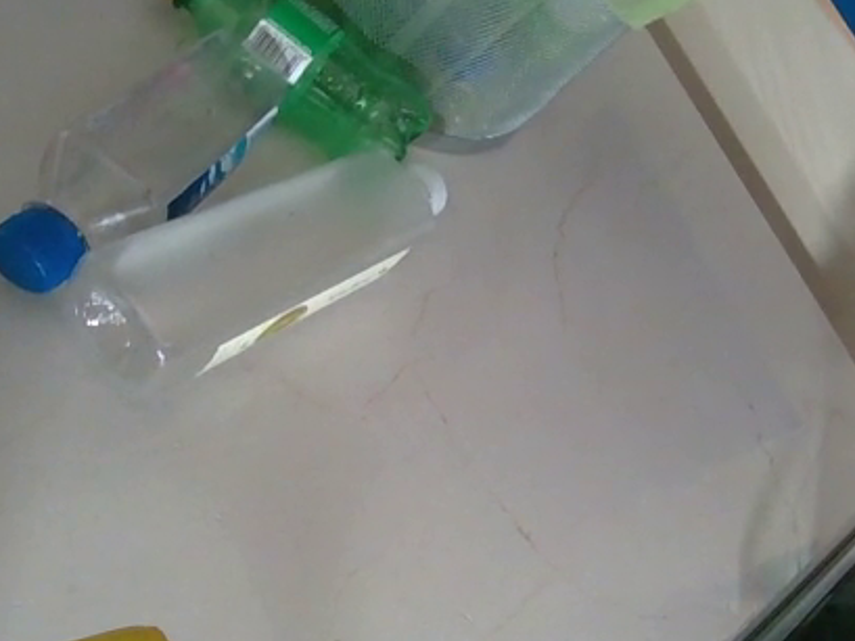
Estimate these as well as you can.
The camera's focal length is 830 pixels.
Query: Which of these is closer to the viewer: the green bottle or the blue cap?
Result: the blue cap
Query: 0.06 metres: is the blue cap wider than that?
Result: no
Query: Taking depth into account, what's the distance between the blue cap at column 36, row 247 and the green bottle at column 352, row 97, in meters?
Result: 0.188 metres
